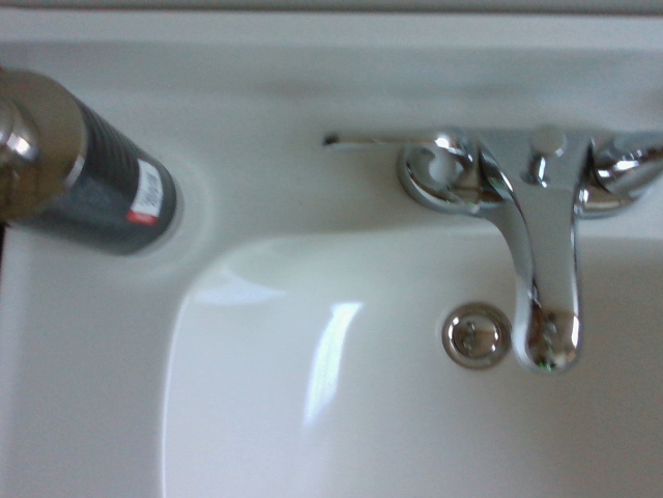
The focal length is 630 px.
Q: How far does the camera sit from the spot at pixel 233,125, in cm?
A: 35.5
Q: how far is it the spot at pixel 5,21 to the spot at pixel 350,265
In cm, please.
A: 20.6
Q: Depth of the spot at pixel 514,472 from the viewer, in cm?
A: 32.6
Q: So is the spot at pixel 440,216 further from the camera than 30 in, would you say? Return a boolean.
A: false
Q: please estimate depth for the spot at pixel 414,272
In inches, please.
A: 13.4
